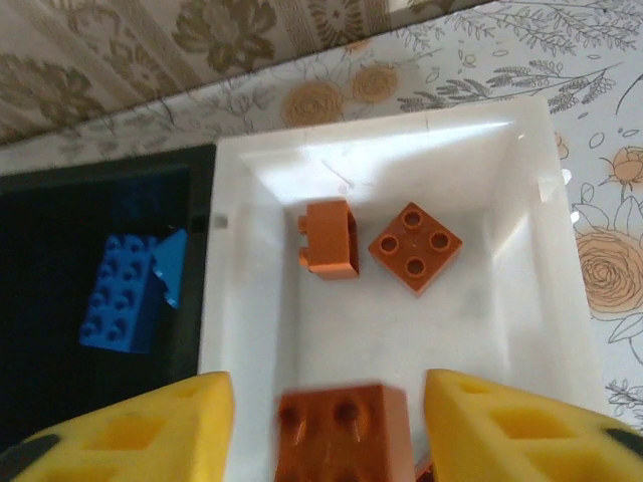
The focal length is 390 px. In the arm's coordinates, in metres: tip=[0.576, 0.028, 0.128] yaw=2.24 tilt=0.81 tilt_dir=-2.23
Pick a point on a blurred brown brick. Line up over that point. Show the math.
Blurred brown brick: at (344, 433)
Spot straight below the gripper: (331, 389)
Gap right in the picture ≈ 0.003 m
Gap up in the picture ≈ -0.010 m
Picture right, in the arm's axes = (cos(yaw), sin(yaw)) = (cos(2.24), sin(2.24)) = (-0.620, 0.784)
Picture up, in the arm's axes = (-sin(yaw), cos(yaw)) = (-0.784, -0.620)
Move = gap right × picture right + gap up × picture up = 0.003 × (-0.620, 0.784) + (-0.010) × (-0.784, -0.620) = (0.006, 0.009) m
Target = tip + move = (0.576, 0.028) + (0.006, 0.009) = (0.582, 0.037) m
Distance to move = √(0.006² + 0.009²) = 0.011 m
Already lined up (within 0.02 m)? 0.011 < 0.02, so yes
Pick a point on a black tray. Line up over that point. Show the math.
Black tray: at (60, 201)
Spot straight below the gripper: (331, 389)
Gap right in the picture ≈ -0.139 m
Gap up in the picture ≈ 0.084 m
Picture right, in the arm's axes = (cos(yaw), sin(yaw)) = (cos(2.24), sin(2.24)) = (-0.620, 0.784)
Picture up, in the arm's axes = (-sin(yaw), cos(yaw)) = (-0.784, -0.620)
Move = gap right × picture right + gap up × picture up = -0.139 × (-0.620, 0.784) + 0.084 × (-0.784, -0.620) = (0.020, -0.161) m
Target = tip + move = (0.576, 0.028) + (0.020, -0.161) = (0.596, -0.133) m
Distance to move = √(0.020² + (-0.161)²) = 0.162 m
Already lined up (within 0.02 m)? 0.162 ≥ 0.02, so no
